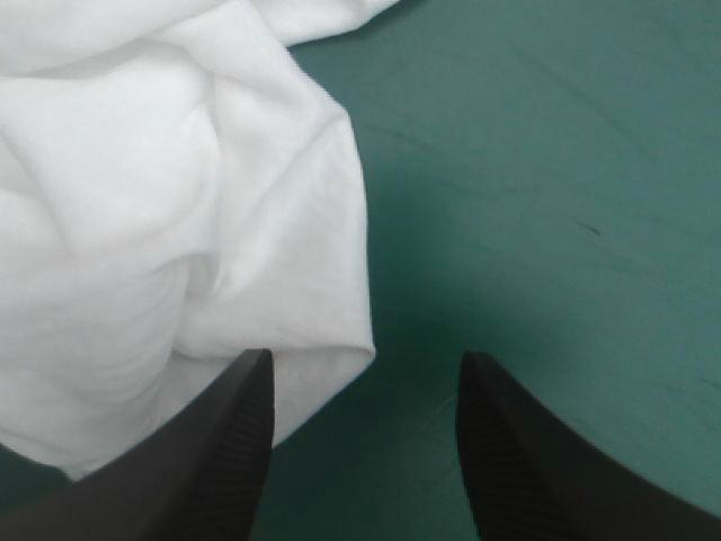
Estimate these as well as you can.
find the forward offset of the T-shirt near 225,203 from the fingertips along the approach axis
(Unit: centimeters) 3.1
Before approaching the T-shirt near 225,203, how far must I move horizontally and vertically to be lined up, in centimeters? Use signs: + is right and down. -3.5, -3.3
